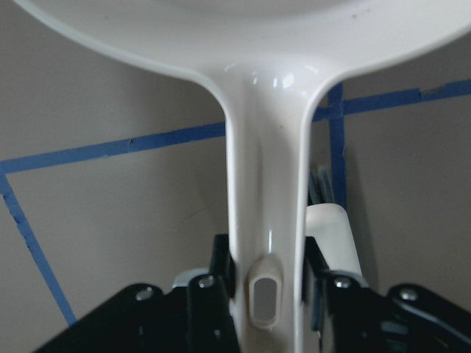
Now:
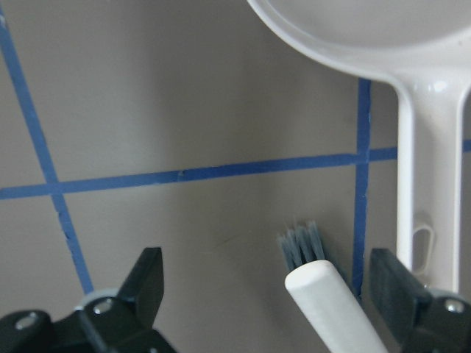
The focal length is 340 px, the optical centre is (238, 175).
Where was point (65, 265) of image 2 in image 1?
[20, 252]
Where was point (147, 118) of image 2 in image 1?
[84, 81]
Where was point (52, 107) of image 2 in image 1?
out of view
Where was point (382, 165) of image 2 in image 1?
[359, 118]
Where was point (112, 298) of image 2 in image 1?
on the gripper
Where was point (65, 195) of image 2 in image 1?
[7, 175]
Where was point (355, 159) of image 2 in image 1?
[327, 112]
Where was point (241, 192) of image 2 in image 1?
[201, 159]
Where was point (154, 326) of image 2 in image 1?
hidden
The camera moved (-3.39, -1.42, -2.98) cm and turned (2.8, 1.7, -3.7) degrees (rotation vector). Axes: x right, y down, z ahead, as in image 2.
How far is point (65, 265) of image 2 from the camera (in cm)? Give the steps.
Match in image 1: (20, 252)
Lens distortion: small
Without the rotation = (20, 252) rotated by (-2.8, -1.7, 3.7) degrees = (-2, 256)
Shift in x = -2 - 65 = -67 px
Pixels from centre = -2 - 238 = -240 px
Depth = (focal length · move right - pixels from centre · move ahead) / shift = (340 · (-3.39) - (-240) · (-2.98)) / (-67) = (-1152.6 - 715.2) / (-67) = -1867.8 / (-67) = 27.9 cm
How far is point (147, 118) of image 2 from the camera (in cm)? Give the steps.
Match in image 1: (84, 81)
Lens distortion: small
Without the rotation = (84, 81) rotated by (-2.8, -1.7, 3.7) degrees = (80, 87)
Shift in x = 80 - 147 = -67 px
Pixels from centre = 80 - 238 = -158 px
Depth = (focal length · move right - pixels from centre · move ahead) / shift = (340 · (-3.39) - (-158) · (-2.98)) / (-67) = (-1152.6 - 470.84) / (-67) = -1623.44 / (-67) = 24.2 cm
